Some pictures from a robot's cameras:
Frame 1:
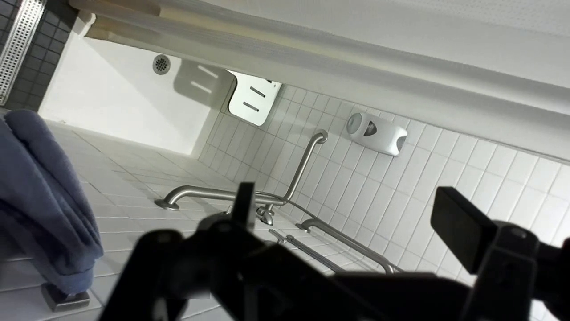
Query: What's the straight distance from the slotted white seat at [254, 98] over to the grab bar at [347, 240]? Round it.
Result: approximately 85 cm
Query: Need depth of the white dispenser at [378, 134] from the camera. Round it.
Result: approximately 144 cm
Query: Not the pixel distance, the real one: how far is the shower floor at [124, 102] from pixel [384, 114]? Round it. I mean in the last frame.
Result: approximately 128 cm
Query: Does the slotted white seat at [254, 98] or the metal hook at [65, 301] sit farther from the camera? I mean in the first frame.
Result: the slotted white seat
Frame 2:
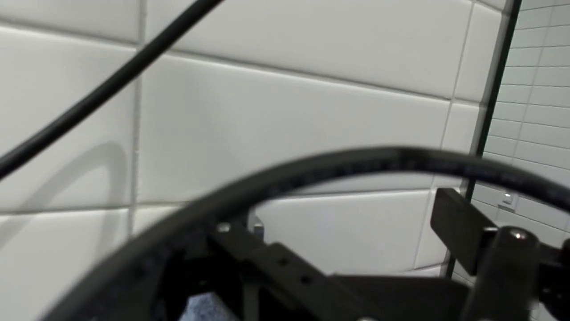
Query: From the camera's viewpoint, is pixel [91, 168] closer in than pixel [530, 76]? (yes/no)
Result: yes
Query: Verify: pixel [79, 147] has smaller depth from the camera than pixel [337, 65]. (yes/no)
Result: yes
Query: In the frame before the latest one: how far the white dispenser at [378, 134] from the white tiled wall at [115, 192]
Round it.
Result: approximately 105 cm
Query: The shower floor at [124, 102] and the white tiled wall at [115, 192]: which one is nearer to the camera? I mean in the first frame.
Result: the white tiled wall
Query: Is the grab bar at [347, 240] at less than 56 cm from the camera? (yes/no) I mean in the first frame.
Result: no
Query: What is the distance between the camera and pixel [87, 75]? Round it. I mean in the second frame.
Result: approximately 14 cm
